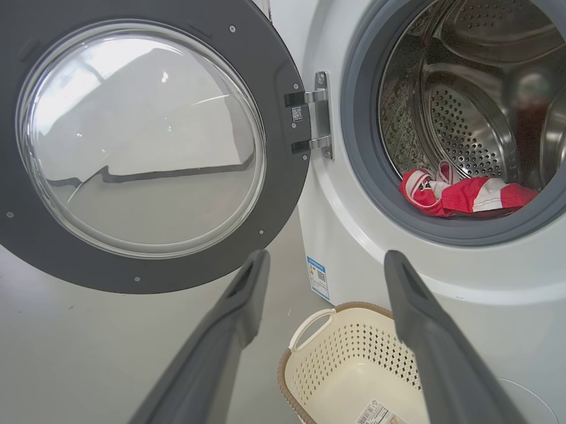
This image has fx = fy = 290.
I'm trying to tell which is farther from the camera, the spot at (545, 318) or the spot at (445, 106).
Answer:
spot at (445, 106)
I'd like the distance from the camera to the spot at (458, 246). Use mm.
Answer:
390
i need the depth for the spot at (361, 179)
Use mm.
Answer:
497
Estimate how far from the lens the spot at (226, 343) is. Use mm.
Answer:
72
